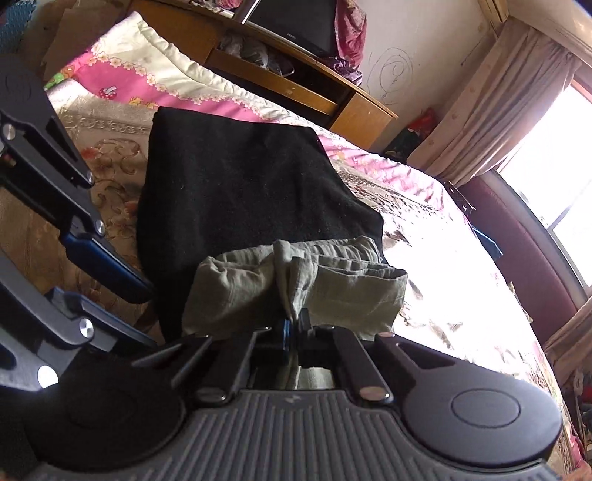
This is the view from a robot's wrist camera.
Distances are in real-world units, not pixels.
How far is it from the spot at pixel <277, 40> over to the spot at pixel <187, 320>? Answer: 1.119 m
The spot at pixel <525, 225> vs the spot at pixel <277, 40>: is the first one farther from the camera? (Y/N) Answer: Y
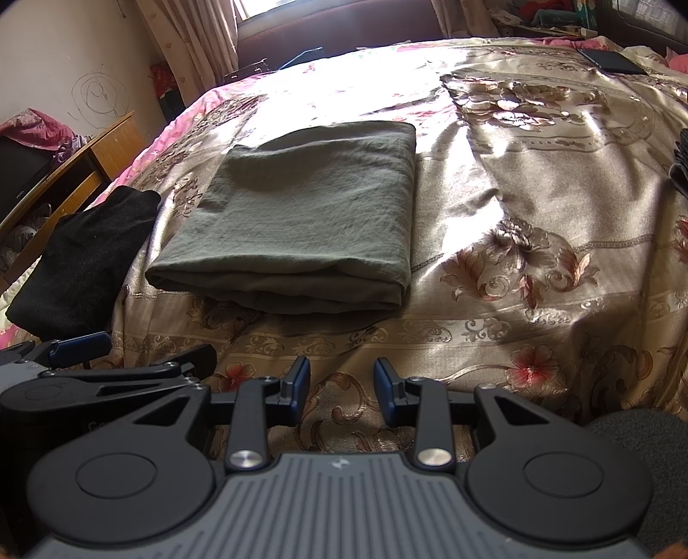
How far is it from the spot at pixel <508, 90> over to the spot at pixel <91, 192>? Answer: 1.480 m
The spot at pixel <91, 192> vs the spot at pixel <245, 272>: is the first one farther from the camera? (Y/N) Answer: Y
